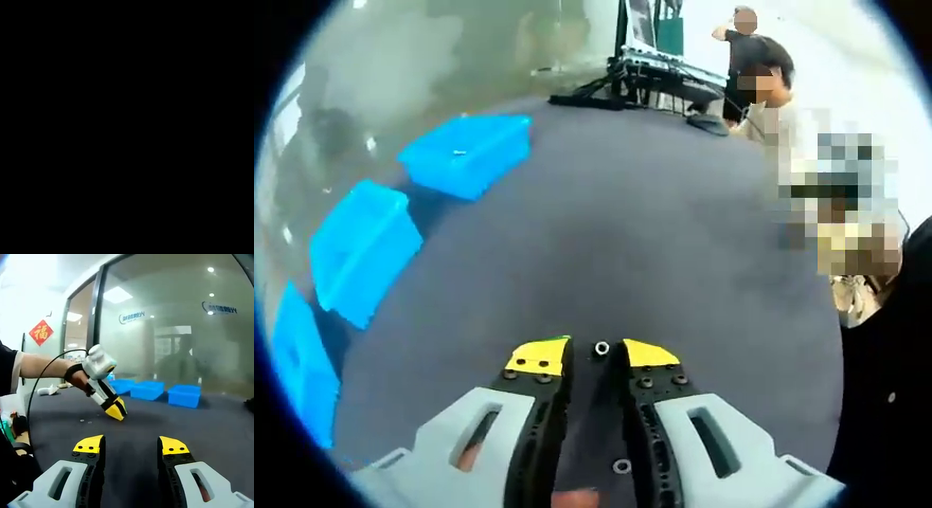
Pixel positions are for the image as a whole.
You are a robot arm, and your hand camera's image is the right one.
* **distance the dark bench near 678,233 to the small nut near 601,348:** 4.6in
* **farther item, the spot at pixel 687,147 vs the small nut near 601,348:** the spot at pixel 687,147
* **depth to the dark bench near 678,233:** 7.3in
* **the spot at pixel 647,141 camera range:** 12.4in
